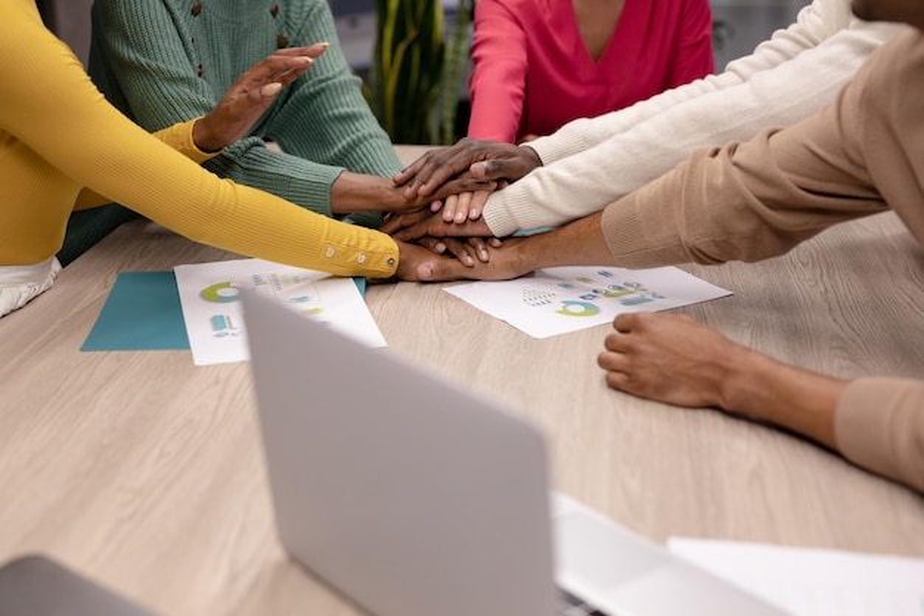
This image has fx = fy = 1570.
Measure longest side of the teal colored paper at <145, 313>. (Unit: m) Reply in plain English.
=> About 0.27 m.
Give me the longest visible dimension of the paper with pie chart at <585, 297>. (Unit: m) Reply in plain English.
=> Around 0.29 m long.
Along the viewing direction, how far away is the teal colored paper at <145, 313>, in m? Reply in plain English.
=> About 1.57 m from the camera.
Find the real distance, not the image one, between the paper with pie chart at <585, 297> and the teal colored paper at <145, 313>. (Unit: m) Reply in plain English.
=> Close to 0.45 m.
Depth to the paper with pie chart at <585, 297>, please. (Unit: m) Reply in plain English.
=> Its depth is about 1.60 m.
